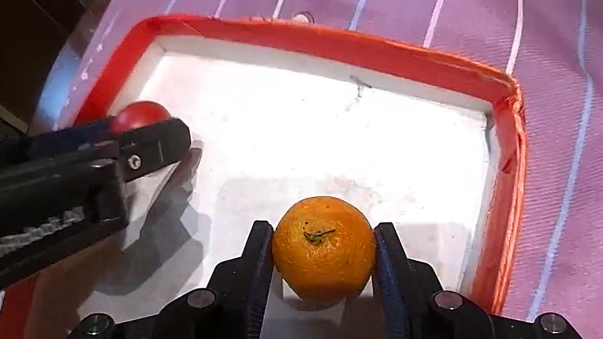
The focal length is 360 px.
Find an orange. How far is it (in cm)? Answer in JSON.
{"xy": [324, 246], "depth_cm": 10.7}
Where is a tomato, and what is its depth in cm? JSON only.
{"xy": [140, 114], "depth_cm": 15.5}
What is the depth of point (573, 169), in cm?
12.5
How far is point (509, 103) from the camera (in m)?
0.120
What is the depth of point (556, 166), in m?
0.128
